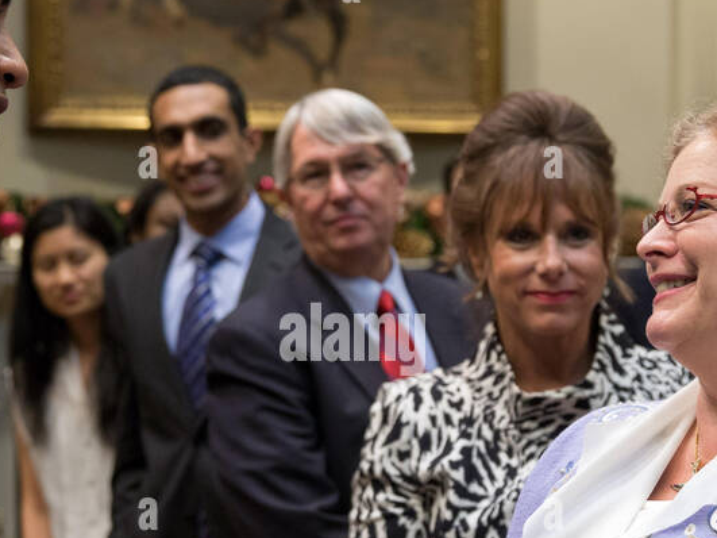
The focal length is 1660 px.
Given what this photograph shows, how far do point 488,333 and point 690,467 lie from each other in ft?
2.56

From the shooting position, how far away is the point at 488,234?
8.27 feet

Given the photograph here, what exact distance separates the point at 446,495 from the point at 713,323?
75 centimetres

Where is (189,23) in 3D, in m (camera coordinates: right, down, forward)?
(-0.72, -1.04, 7.14)

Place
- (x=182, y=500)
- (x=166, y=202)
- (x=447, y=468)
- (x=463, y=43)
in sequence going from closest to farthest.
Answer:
(x=447, y=468) < (x=182, y=500) < (x=166, y=202) < (x=463, y=43)

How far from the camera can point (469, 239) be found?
2608 mm

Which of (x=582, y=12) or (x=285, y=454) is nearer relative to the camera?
(x=285, y=454)

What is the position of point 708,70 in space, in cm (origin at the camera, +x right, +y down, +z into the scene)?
(158, -89, 757)

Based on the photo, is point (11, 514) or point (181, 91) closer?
point (181, 91)

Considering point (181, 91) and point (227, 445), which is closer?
point (227, 445)

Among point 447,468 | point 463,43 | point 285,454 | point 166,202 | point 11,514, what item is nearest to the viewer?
point 447,468

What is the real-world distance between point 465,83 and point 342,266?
167 inches

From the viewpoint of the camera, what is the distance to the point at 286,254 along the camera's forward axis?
3996 mm

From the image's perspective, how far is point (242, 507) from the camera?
2949 millimetres

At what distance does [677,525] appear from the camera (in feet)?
5.53

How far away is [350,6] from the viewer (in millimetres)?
7283

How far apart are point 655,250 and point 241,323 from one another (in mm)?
1422

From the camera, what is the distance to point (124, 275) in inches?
162

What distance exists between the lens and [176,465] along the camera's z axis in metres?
3.82

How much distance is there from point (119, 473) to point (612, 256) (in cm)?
183

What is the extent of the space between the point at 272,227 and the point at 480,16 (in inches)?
139

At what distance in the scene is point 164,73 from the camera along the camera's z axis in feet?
23.2

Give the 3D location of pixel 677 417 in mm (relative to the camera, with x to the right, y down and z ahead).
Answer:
(361, 168, 1872)
